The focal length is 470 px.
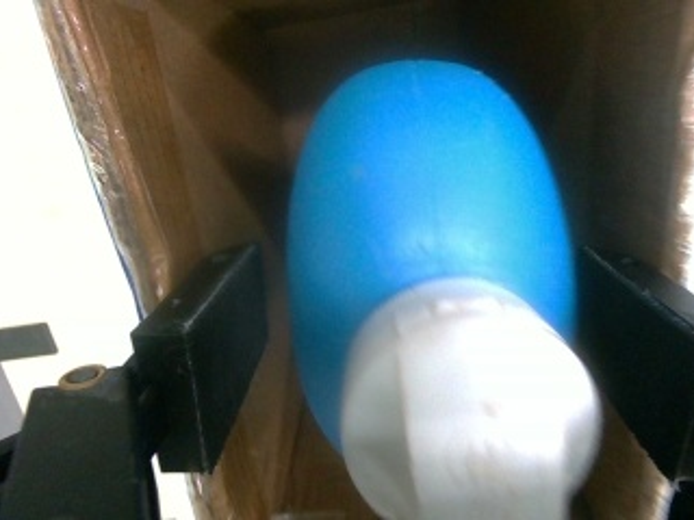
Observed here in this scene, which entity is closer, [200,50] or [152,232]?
[152,232]

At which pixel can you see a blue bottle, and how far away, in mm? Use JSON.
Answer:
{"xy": [421, 217], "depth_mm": 74}

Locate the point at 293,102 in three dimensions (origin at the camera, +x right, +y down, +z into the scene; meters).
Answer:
(-0.025, -0.076, 0.230)

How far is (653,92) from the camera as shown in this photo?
8.0 centimetres

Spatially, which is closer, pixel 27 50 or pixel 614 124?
pixel 614 124

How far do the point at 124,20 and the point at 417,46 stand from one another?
0.16m

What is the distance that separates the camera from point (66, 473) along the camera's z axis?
5.2 cm

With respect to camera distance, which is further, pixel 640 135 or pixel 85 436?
pixel 640 135

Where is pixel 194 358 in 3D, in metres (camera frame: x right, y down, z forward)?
(-0.022, 0.014, 0.070)

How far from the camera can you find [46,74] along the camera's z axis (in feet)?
0.79

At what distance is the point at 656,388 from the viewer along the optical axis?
71 mm

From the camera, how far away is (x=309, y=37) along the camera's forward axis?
0.727 ft

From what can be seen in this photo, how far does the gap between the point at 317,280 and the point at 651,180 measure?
0.211ft

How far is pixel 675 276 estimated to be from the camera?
74 mm

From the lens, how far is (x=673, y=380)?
6.7 centimetres

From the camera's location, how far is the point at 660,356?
0.226 feet

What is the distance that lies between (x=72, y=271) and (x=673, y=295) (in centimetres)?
29.5
